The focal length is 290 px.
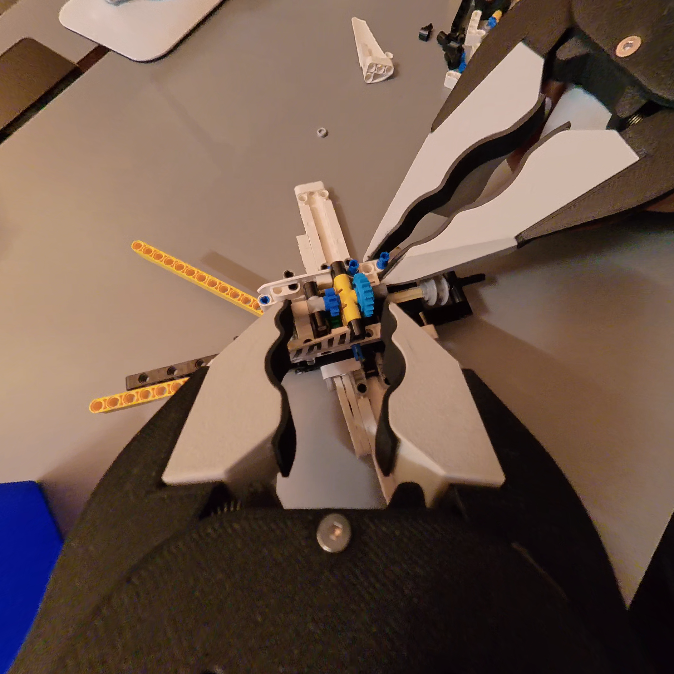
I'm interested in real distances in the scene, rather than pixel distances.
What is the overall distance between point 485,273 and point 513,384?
75mm

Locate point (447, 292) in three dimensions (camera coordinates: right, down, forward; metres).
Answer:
(0.062, -0.025, 0.161)

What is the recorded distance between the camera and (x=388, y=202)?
0.218m

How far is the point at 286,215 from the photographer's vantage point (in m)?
0.225

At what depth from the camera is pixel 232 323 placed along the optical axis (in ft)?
0.671

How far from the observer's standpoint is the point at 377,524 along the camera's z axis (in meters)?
0.052

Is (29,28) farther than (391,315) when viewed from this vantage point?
Yes

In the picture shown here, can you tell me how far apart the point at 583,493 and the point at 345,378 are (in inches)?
5.62

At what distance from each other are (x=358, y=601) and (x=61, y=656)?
0.041 metres

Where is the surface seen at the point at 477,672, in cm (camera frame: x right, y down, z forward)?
(1.8, 4.3, 3.7)

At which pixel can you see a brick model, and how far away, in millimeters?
(345, 298), 139 millimeters

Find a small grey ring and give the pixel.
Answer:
[322,132]

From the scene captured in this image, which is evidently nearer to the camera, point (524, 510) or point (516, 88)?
point (524, 510)

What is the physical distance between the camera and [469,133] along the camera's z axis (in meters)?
0.120

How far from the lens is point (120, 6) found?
0.313m

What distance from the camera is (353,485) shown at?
16.9 cm

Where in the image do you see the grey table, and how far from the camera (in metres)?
(182, 160), 0.251 metres

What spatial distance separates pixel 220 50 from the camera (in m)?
0.284

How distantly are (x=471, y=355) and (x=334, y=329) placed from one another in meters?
0.098

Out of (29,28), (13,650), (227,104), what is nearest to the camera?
(13,650)
